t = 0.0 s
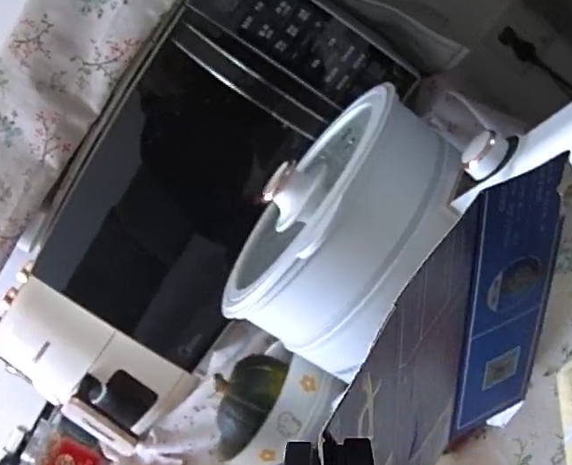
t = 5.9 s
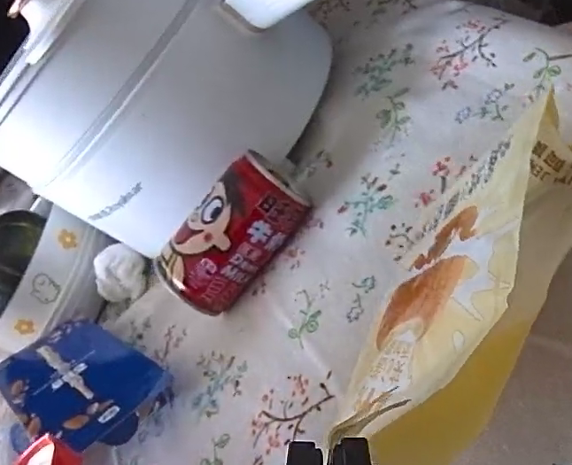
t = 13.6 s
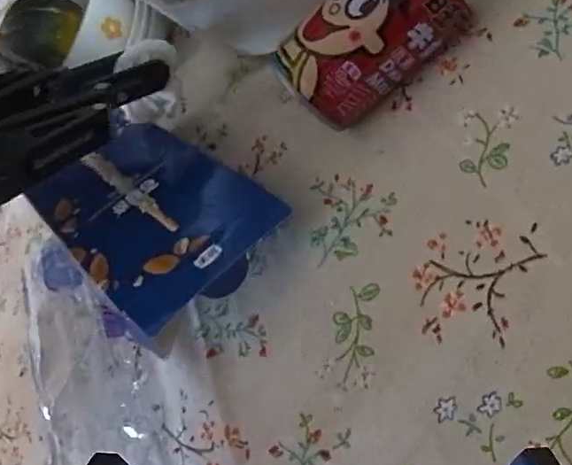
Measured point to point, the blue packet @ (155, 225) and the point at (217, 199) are 3cm apart.
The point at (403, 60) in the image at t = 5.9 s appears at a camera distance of 39cm.
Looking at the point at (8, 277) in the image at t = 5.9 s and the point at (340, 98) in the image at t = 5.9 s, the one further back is the point at (8, 277) in the image at t = 5.9 s.
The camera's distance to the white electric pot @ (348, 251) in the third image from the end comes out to 45cm.
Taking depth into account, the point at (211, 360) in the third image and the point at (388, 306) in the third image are 10cm apart.
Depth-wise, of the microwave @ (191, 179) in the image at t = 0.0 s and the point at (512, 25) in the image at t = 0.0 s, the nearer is the microwave @ (191, 179) in the image at t = 0.0 s.
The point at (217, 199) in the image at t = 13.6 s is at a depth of 32cm.
